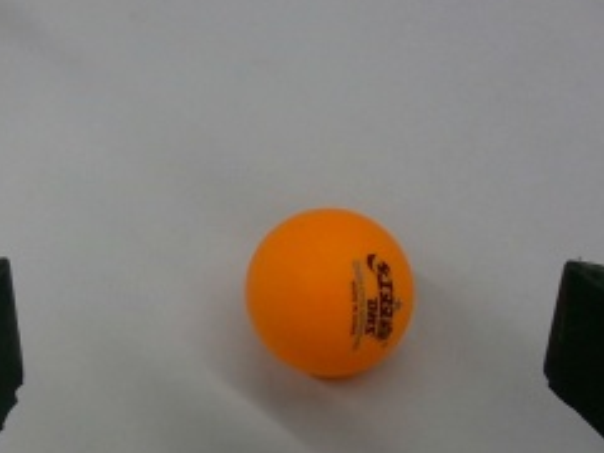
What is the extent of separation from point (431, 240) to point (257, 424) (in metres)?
0.074

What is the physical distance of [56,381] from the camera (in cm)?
13.4

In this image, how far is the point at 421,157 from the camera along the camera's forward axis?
0.183m

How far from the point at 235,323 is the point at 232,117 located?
7.5cm

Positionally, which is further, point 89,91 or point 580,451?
point 89,91

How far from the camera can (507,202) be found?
17.6cm

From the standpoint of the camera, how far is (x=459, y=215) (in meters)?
0.172

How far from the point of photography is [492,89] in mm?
202

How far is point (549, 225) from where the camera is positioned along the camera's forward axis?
6.79 inches

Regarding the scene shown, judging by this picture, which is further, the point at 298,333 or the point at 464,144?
the point at 464,144

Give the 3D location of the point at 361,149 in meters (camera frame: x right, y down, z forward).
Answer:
(0.019, -0.025, 0.183)

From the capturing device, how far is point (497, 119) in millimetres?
194

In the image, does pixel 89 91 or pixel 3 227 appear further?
pixel 89 91

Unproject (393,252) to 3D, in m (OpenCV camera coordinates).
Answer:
(0.019, 0.006, 0.122)

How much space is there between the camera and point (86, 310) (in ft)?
0.475

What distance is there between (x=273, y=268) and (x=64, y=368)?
6.4cm

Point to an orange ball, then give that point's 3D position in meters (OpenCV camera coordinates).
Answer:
(328, 293), at (0.005, 0.014, 0.115)

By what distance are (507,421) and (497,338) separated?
2.2cm
